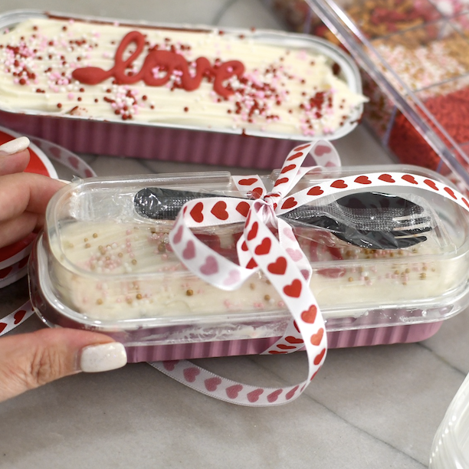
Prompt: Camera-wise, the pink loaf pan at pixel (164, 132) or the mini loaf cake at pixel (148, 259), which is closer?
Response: the mini loaf cake

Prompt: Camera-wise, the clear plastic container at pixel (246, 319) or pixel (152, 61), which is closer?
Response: the clear plastic container at pixel (246, 319)

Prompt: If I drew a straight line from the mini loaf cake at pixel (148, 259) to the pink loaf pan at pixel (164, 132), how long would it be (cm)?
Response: 9.3 centimeters

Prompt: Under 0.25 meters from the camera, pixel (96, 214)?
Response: no

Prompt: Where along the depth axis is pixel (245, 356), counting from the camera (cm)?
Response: 42.4 centimeters

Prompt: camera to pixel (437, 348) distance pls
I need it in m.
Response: 0.443 meters

